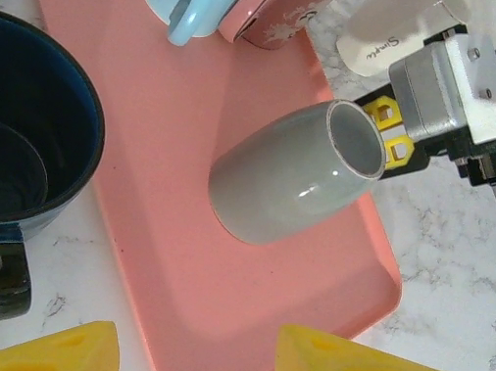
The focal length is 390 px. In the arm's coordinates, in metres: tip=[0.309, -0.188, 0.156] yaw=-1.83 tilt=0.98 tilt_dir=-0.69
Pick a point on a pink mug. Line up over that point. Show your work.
Pink mug: pixel (267, 17)
Spot straight below the gripper: (63, 348)
Gap right in the picture ~ 0.128 m
Gap up in the picture ~ 0.277 m
Picture right, in the arm's axes = (cos(yaw), sin(yaw)) = (cos(-1.83), sin(-1.83)) = (-0.256, -0.967)
Picture up, in the arm's axes = (-sin(yaw), cos(yaw)) = (0.967, -0.256)
Move = gap right * picture right + gap up * picture up = 0.128 * (-0.256, -0.967) + 0.277 * (0.967, -0.256) = (0.235, -0.195) m
Target = tip + move = (0.309, -0.188) + (0.235, -0.195) = (0.544, -0.383) m
Distance to move = sqrt(0.235**2 + (-0.195)**2) = 0.305 m
Already lined up (within 0.02 m)? 0.305 >= 0.02, so no
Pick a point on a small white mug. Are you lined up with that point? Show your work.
Small white mug: pixel (304, 166)
Spot straight below the gripper: (63, 348)
Gap right in the picture ~ 0.107 m
Gap up in the picture ~ 0.105 m
Picture right, in the arm's axes = (cos(yaw), sin(yaw)) = (cos(-1.83), sin(-1.83)) = (-0.256, -0.967)
Picture up, in the arm's axes = (-sin(yaw), cos(yaw)) = (0.967, -0.256)
Move = gap right * picture right + gap up * picture up = 0.107 * (-0.256, -0.967) + 0.105 * (0.967, -0.256) = (0.074, -0.130) m
Target = tip + move = (0.309, -0.188) + (0.074, -0.130) = (0.383, -0.318) m
Distance to move = sqrt(0.074**2 + (-0.130)**2) = 0.150 m
Lined up (within 0.02 m)? 0.150 >= 0.02, so no
